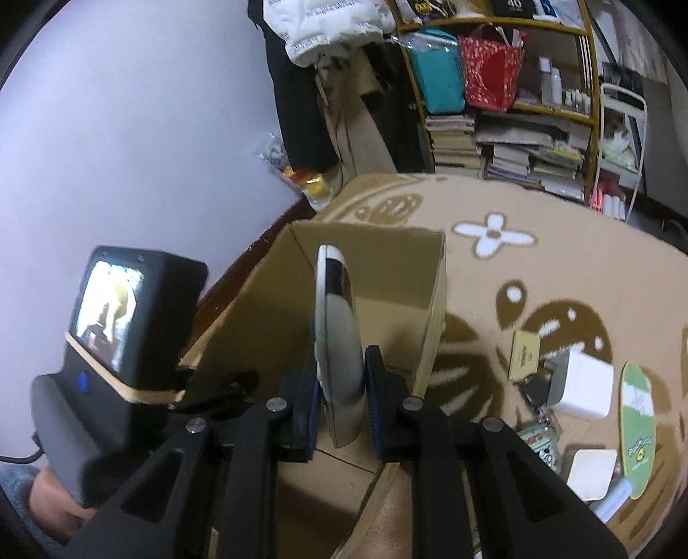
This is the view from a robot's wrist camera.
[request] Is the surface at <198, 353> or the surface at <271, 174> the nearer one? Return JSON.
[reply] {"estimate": "surface at <198, 353>"}
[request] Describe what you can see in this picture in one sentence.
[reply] A black gripper holds a slim whitish object over an open box on a patterned bed covering, with small items scattered to the right and a cluttered shelf in the background.
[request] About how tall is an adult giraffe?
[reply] About 4.5 to 5.5 metres
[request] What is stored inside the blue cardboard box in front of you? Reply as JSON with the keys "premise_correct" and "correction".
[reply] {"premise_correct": false, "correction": "The open cardboard box is brown, not blue."}
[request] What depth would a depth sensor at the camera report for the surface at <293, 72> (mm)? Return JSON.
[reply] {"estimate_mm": 695}
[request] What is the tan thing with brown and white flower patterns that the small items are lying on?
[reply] It is a blanket or bed covering.
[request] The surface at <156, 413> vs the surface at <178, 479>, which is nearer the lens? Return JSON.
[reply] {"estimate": "surface at <178, 479>"}
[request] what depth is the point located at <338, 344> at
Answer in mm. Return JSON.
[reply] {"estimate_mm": 94}
